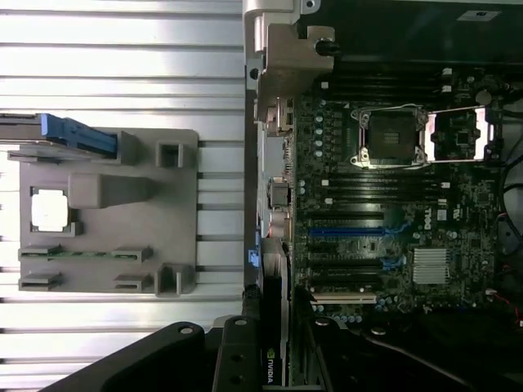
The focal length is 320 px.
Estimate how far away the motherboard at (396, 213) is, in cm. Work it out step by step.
Actual size ≈ 30.0 cm
Endpoints: (395, 71), (397, 313)
Size in pixels = sqrt((397 - 395)^2 + (313 - 71)^2) = 242 px
Distance from the camera = focal length * actual size / size in pixels = 320 * 30.0 / 242 = 39.7 cm
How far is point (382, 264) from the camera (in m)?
0.396
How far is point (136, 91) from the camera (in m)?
0.401
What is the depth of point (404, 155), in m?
0.393
